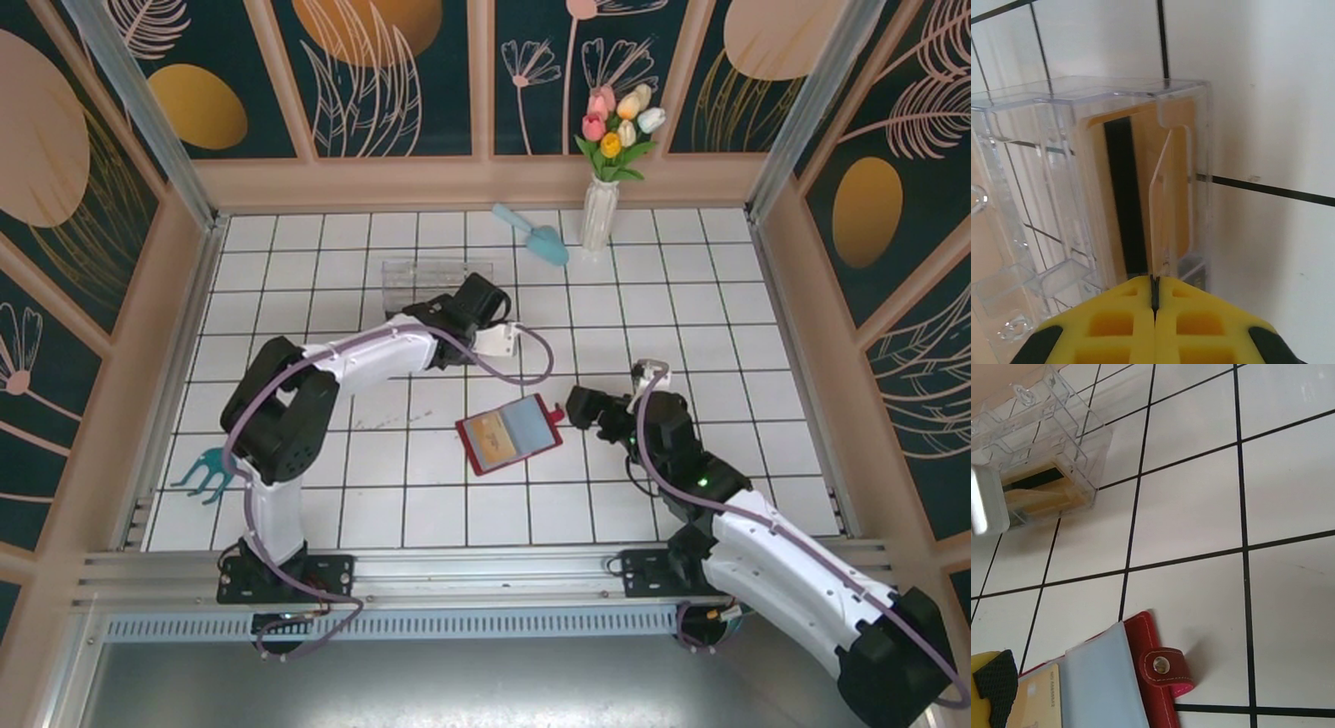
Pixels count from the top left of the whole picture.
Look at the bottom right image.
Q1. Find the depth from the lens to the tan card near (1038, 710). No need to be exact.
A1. I'd say 24 cm.

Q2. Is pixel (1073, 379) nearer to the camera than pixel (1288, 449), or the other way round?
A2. I'd say pixel (1288, 449).

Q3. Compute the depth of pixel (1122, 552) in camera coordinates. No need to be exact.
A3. It's roughly 29 cm from the lens.

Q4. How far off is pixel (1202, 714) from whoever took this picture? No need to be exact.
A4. Approximately 19 cm.

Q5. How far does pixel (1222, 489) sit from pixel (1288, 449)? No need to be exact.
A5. Roughly 6 cm.

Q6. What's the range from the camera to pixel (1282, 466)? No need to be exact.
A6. 24 cm.

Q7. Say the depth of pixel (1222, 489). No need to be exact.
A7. Roughly 26 cm.

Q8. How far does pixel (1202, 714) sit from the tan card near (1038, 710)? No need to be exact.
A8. Straight line: 13 cm.

